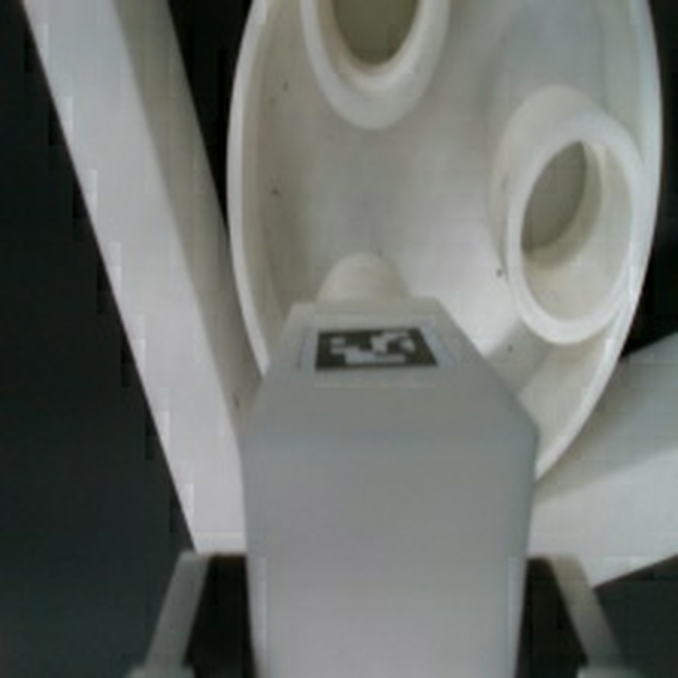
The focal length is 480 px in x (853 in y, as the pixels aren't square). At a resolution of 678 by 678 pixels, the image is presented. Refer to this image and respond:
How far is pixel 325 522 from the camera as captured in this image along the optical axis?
0.228 feet

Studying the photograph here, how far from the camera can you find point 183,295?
12.5 centimetres

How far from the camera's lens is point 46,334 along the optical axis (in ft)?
0.54

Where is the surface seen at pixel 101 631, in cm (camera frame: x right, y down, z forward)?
(-9.8, 6.7, 19.3)

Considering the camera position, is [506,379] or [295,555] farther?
[506,379]

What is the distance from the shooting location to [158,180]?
11.8 cm

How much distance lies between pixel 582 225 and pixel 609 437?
34 mm

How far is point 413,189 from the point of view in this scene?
0.14 meters

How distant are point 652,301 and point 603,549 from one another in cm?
4.7

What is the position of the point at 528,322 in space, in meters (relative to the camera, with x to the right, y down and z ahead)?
(0.046, -0.002, 0.120)

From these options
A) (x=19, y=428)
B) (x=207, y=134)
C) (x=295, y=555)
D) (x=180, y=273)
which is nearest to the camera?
(x=295, y=555)

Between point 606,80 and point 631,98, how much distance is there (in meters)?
0.01

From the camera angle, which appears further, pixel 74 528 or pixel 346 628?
pixel 74 528

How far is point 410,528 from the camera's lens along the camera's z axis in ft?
0.23

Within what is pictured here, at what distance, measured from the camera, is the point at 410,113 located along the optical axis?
0.432 feet

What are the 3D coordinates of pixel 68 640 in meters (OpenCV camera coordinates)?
(-0.112, 0.070, 0.195)

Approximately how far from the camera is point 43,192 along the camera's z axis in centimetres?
15.2

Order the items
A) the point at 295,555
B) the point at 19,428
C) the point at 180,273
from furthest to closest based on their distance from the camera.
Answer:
the point at 19,428, the point at 180,273, the point at 295,555

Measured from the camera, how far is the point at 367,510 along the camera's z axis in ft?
0.23

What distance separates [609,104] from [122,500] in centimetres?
17.3

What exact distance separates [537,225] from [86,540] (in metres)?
0.17

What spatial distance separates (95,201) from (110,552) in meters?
0.10
